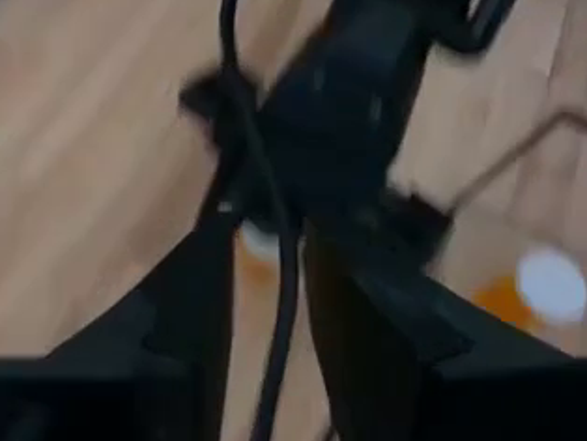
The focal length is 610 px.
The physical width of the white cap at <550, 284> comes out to 4.5 cm.
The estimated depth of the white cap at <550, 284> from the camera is 38.6 cm.
